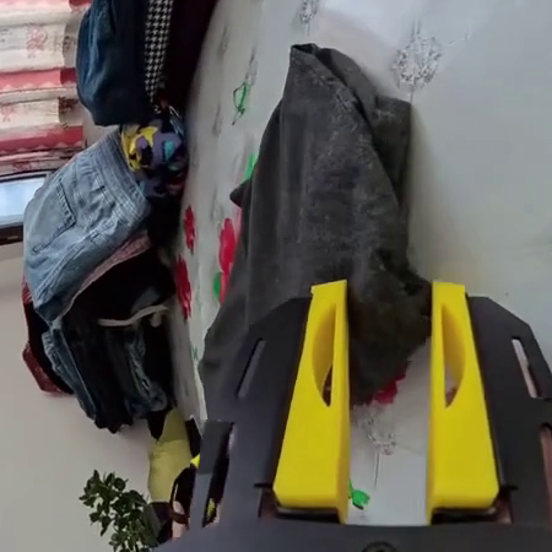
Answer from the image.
- range to the surface at [380, 124]: 16.2cm
- closest to lens, the surface at [166, 34] or the surface at [503, 21]: the surface at [503, 21]
- which farther the surface at [138, 508] or the surface at [483, 33]: the surface at [138, 508]
- camera distance difference the surface at [69, 242] vs the surface at [410, 485]: 45.4cm
